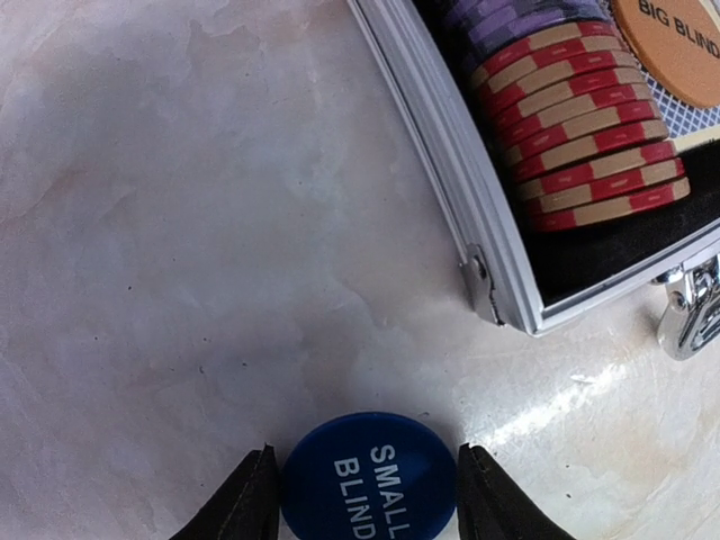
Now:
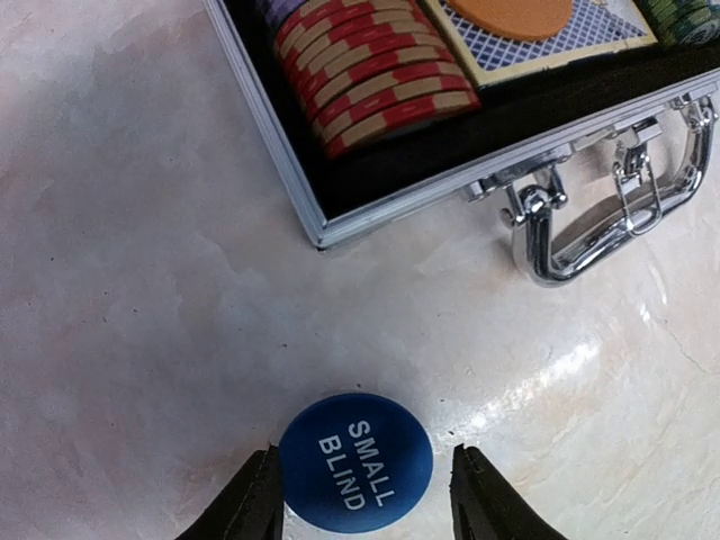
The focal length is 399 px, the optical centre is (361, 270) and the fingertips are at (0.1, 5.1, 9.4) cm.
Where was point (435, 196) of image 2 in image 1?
[641, 284]
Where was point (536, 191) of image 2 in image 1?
[703, 276]
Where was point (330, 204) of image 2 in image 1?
[547, 289]
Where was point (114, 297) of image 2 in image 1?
[216, 345]
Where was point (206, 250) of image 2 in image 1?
[344, 301]
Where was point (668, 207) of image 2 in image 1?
out of view
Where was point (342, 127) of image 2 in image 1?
[577, 202]
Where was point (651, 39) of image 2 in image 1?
out of view
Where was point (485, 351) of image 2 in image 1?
[611, 417]
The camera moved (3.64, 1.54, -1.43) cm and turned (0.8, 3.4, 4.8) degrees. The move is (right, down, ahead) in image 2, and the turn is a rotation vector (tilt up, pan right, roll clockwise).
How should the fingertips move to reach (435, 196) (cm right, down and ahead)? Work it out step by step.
Same point in image 1: (641, 284)
Lens distortion: too large to triangulate
Estimated depth ≈ 8.5 cm
Right of the camera = (x - centre x) × depth / focal length = (435 - 361) × 8.5 / 399 = 1.6 cm
Down from the camera = (y - centre y) × depth / focal length = (196 - 270) × 8.5 / 399 = -1.6 cm
From the fingertips = (right, down, depth) - fingertips = (1.6, -1.6, 8.5) - (0.1, 5.1, 9.4) = (1.5, -6.7, -0.9) cm
If I closed now, would that point be between the fingertips? no
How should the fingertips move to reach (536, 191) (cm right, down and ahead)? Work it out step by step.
Same point in image 1: (703, 276)
Lens distortion: too large to triangulate
Estimated depth ≈ 9.2 cm
Right of the camera ≈ 4.4 cm
Down from the camera ≈ -2.0 cm
From the fingertips = (right, down, depth) - fingertips = (4.4, -2.0, 9.2) - (0.1, 5.1, 9.4) = (4.3, -7.1, -0.2) cm
If I closed now, would that point be between the fingertips? no
